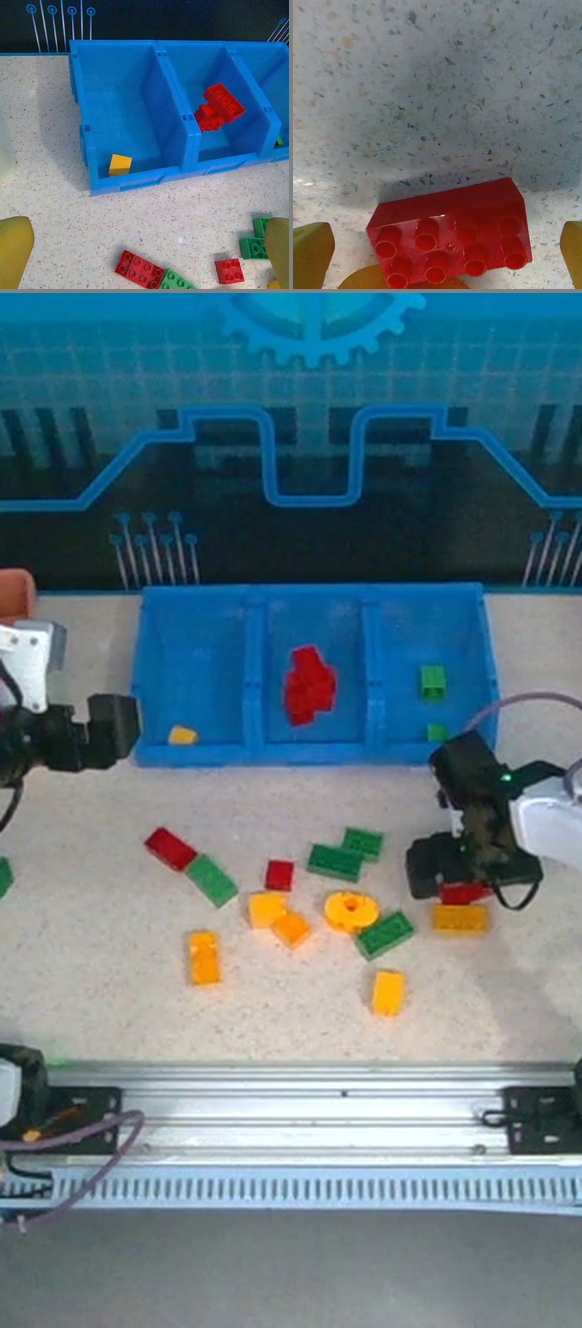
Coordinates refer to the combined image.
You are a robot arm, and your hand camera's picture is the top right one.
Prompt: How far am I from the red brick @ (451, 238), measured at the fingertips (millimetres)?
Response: It's 4 mm.

